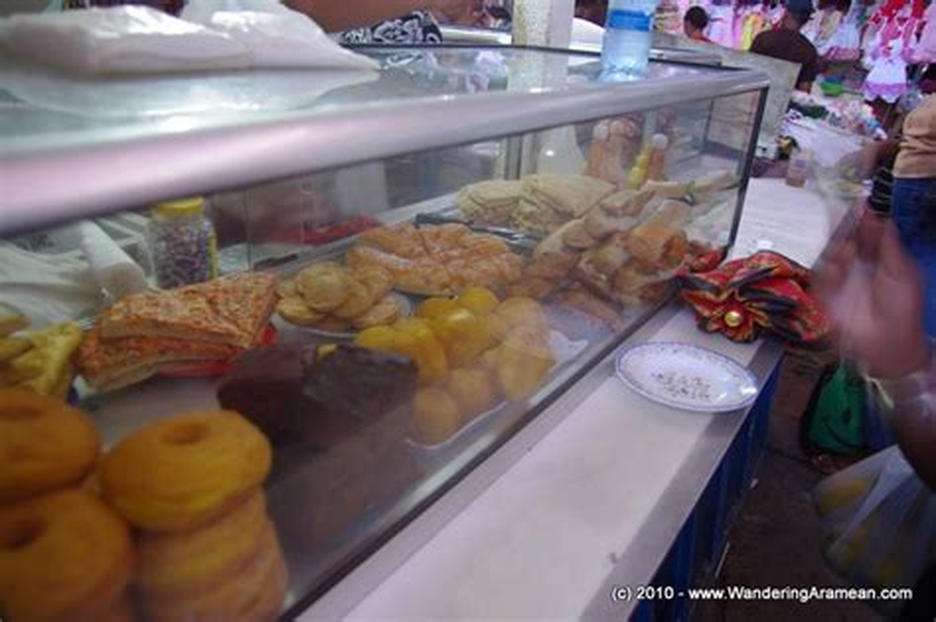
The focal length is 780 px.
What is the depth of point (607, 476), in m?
0.79
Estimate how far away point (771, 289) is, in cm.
110.0
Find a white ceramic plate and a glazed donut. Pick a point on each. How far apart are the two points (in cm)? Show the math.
White ceramic plate: at (686, 378), depth ≈ 95.8 cm
Glazed donut: at (184, 470), depth ≈ 50.4 cm
Gap across the image ≈ 45.2 cm
Depth gap = 95.8 − 50.4 = 45.4 cm
Distance = √(gap across the image² + depth gap²) = √(45.2² + 45.4²) = 64.1 cm
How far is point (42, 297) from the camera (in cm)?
79.4
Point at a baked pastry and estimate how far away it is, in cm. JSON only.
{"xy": [198, 311], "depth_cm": 73.4}
